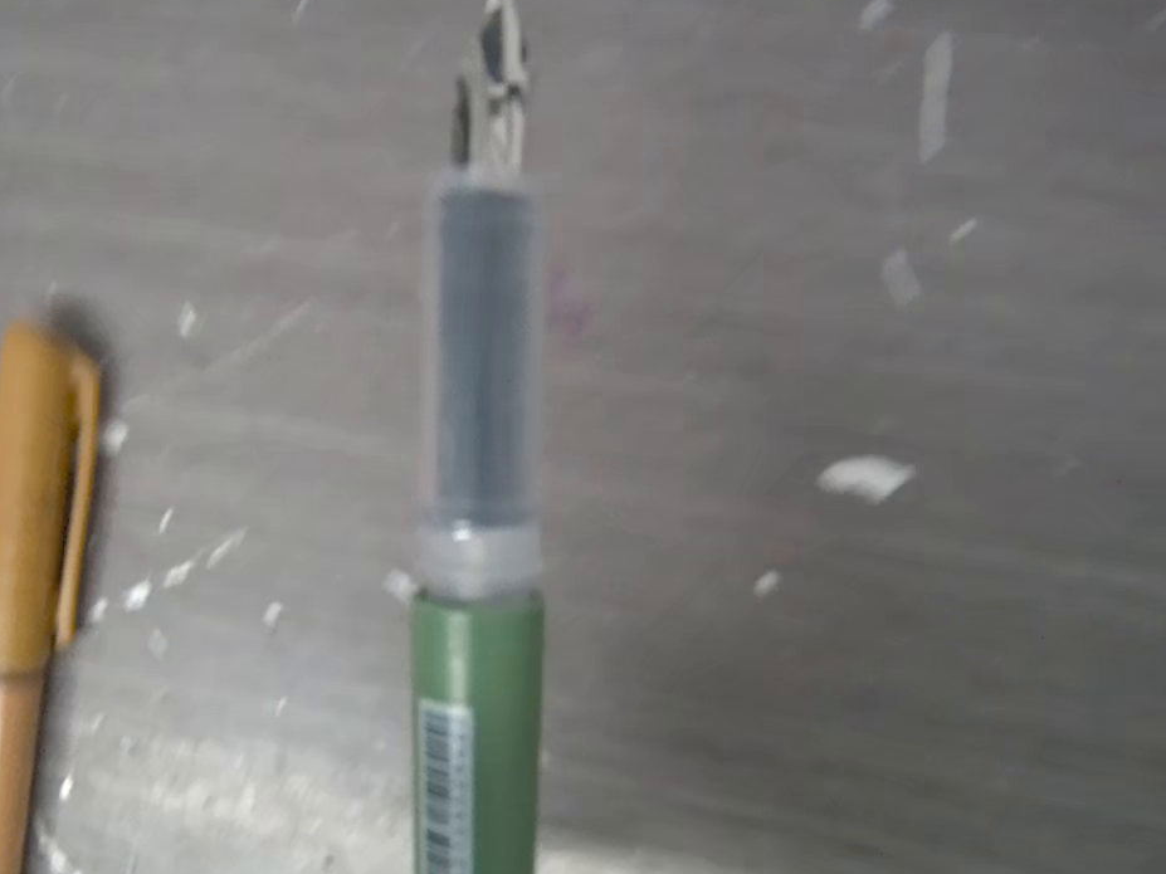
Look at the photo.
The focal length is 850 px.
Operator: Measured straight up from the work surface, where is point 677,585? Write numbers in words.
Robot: zero centimetres
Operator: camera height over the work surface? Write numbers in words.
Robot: fifteen centimetres
